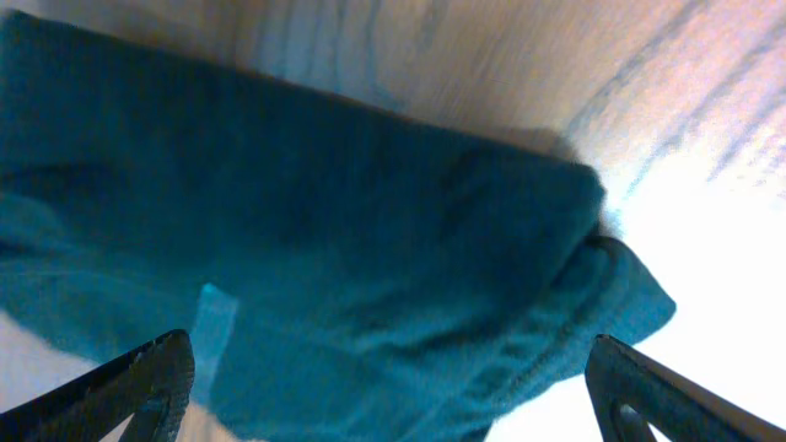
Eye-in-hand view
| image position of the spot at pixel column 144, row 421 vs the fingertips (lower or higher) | lower |
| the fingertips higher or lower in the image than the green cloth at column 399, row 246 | lower |
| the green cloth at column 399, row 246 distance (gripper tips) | 3 cm |
